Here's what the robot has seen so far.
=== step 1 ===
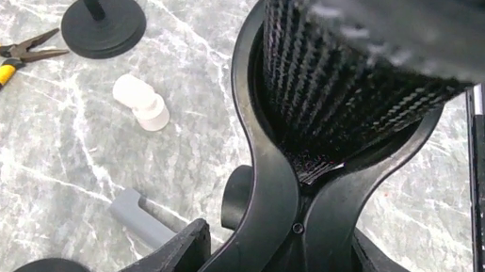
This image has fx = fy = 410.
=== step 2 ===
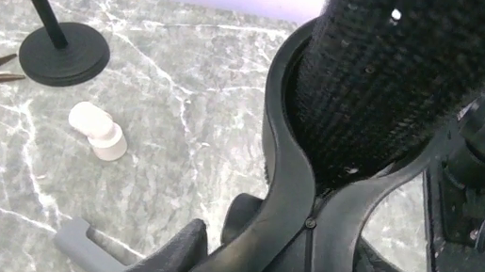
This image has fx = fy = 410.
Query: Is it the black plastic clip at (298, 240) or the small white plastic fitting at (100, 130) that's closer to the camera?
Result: The black plastic clip
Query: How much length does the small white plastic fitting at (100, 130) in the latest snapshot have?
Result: Around 7.3 cm
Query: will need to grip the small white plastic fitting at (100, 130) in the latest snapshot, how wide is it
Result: Around 3.5 cm
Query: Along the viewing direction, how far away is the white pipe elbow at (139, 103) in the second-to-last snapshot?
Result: Around 45.7 cm
